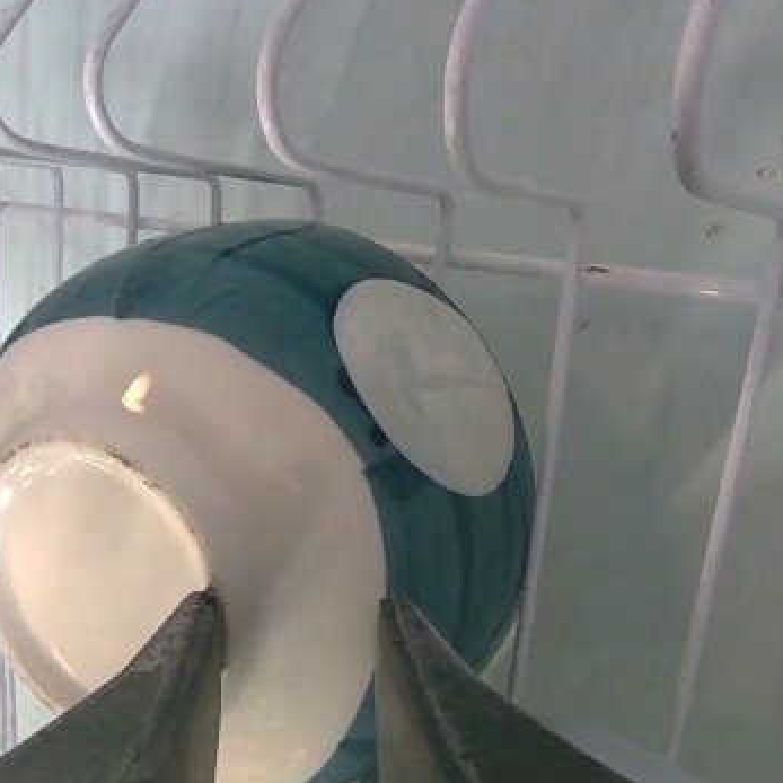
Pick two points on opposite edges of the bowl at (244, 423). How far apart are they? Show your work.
True size ≈ 10.0 cm
Edge pixels: (39, 695), (450, 302)
Apparent size = √((450 - 39)² + (695 - 302)²) = 569 px
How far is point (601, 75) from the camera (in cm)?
18.0
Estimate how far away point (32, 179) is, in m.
0.31
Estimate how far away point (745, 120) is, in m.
0.17
